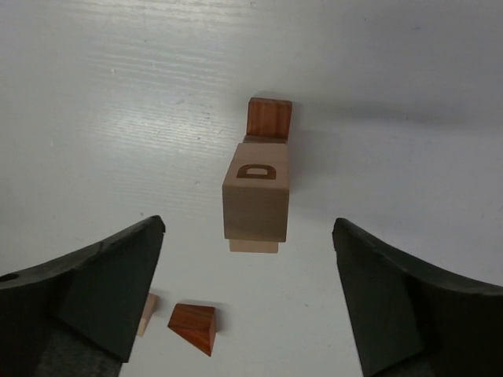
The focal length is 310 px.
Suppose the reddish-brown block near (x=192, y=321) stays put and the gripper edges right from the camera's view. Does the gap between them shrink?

no

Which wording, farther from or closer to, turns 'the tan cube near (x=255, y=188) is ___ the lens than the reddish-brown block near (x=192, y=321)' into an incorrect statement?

farther from

